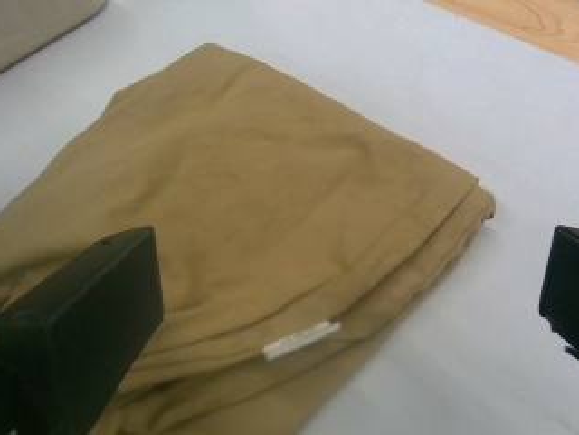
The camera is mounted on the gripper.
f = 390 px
The estimated depth of the spot at (82, 178) from the camera is 16.1 cm.
The estimated depth of the spot at (227, 341) from the camera is 13.8 cm.
The estimated depth of the spot at (167, 96) from the camera is 20.2 cm.
The estimated depth of the spot at (53, 292) from the camera is 6.7 cm.
The estimated depth of the spot at (11, 100) from the camera is 26.0 cm.
